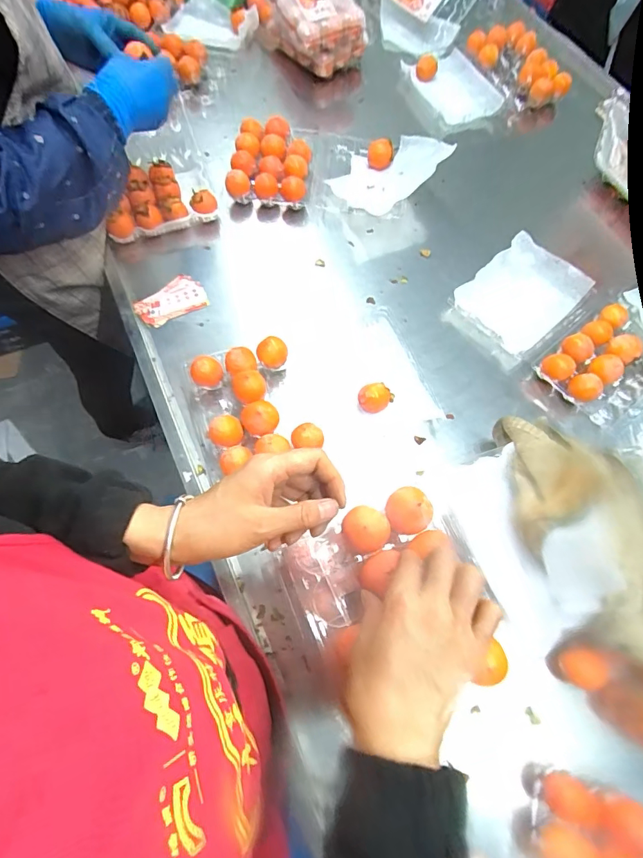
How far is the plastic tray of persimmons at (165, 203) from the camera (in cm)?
75.6
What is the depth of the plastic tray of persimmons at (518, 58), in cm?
93.7
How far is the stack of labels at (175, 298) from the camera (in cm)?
69.3
